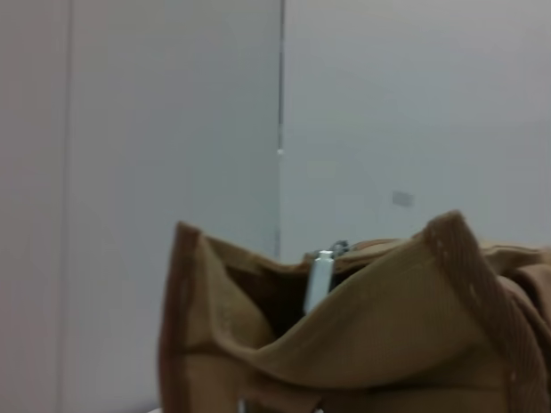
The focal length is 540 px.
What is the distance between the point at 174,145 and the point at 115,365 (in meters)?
0.28

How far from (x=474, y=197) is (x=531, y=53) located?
21.1cm

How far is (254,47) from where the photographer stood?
2.860 feet

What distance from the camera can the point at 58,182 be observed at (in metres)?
0.54

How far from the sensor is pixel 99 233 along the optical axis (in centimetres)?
59.0

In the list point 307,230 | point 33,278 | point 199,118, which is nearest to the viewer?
point 33,278

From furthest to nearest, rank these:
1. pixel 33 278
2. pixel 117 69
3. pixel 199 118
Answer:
pixel 199 118 > pixel 117 69 > pixel 33 278

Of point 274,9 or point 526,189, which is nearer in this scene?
point 526,189

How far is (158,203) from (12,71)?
0.23m

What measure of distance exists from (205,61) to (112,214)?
0.27m

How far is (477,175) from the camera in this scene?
79.2cm

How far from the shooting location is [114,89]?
604mm

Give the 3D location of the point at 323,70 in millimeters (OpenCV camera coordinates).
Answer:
(80, -227, 911)

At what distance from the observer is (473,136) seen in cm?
79.6

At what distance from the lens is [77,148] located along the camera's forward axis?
562 millimetres

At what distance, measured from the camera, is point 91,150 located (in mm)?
578

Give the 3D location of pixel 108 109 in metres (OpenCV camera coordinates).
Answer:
(-0.183, -0.106, 0.597)

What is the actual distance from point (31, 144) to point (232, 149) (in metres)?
0.35

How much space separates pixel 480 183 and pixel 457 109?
114 mm

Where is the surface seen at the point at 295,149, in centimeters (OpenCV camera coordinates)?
(3.5, -9.9, 93.1)

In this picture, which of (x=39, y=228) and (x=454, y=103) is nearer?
(x=39, y=228)

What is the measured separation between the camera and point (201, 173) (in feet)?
2.47

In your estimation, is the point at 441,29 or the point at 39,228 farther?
the point at 441,29
